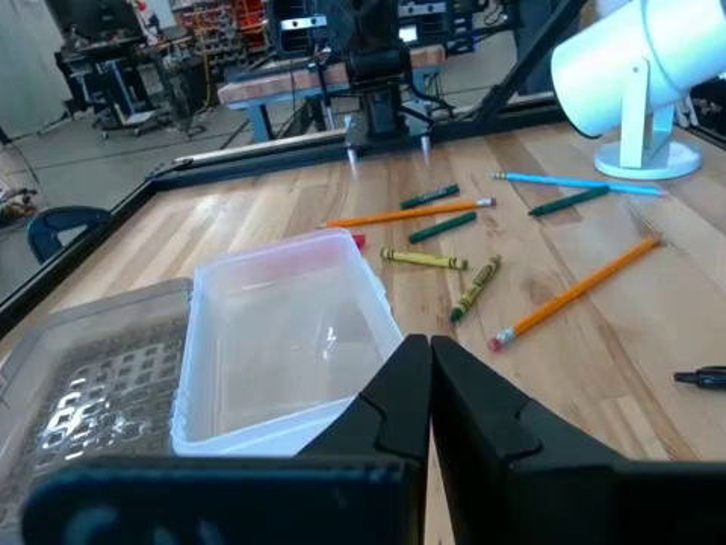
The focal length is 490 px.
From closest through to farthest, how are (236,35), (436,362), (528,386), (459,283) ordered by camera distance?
(436,362), (528,386), (459,283), (236,35)

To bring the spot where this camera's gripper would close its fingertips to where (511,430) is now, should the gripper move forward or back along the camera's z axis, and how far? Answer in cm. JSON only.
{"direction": "back", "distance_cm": 4.5}

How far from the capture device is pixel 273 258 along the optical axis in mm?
425

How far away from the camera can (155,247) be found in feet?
1.832

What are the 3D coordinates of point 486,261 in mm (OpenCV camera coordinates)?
(99, -9, 386)

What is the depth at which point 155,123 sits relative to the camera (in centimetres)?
368.0

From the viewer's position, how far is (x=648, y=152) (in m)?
0.460

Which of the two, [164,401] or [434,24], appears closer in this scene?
[164,401]

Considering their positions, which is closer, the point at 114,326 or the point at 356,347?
the point at 356,347

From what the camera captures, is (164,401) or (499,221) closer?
(164,401)

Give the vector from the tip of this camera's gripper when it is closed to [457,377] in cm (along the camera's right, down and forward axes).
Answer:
(0.0, -0.2, -2.7)

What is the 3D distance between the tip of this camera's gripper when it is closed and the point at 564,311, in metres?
0.237

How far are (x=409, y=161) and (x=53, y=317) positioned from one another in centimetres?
41.3

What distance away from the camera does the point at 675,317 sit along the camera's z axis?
0.286 meters

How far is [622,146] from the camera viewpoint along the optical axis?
454mm

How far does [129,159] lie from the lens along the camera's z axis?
312.2 centimetres

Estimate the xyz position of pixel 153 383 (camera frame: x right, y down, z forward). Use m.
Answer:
(-0.144, 0.077, 0.344)

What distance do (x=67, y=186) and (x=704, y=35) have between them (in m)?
3.225

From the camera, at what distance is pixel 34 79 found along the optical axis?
12.024ft

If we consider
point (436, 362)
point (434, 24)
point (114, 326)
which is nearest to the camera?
point (436, 362)

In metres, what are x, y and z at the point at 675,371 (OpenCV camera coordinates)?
(0.169, 0.053, 0.253)

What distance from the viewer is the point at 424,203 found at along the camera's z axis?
50.4 cm

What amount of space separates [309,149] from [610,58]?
418mm

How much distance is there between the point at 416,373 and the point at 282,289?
336 millimetres

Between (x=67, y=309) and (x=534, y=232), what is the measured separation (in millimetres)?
413

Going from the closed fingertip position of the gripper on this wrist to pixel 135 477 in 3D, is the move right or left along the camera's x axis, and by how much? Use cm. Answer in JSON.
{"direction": "left", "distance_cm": 3.3}

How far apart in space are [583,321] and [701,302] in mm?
73
